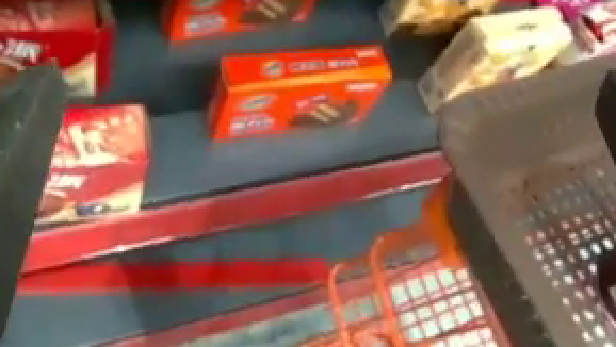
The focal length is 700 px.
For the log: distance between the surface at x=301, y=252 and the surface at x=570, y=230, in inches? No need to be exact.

29

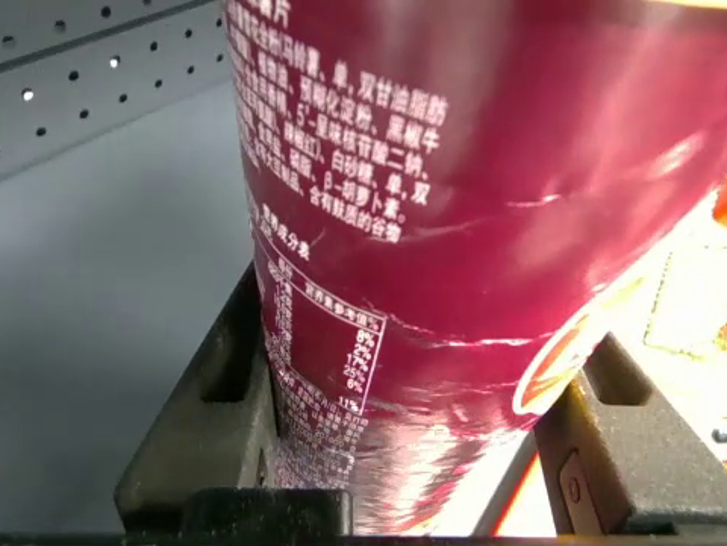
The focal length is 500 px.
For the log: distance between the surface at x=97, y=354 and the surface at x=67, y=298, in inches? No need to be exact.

1

